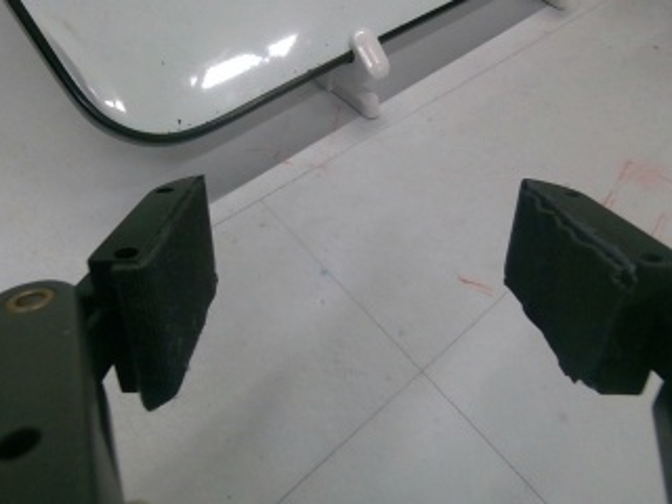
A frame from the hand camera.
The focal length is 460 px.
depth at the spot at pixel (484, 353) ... 0.160 m.
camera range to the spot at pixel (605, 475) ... 0.140 m.
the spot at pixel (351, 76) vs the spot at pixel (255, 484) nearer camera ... The spot at pixel (255, 484).
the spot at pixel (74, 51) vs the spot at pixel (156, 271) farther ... The spot at pixel (74, 51).
